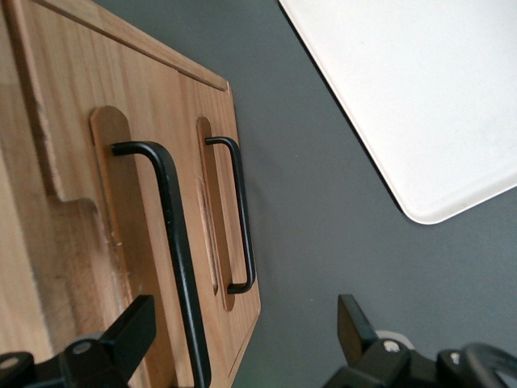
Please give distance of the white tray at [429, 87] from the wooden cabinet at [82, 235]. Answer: The vector from the white tray at [429, 87] to the wooden cabinet at [82, 235] has a length of 401mm.
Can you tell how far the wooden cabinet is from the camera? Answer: The camera is separated from the wooden cabinet by 153mm.
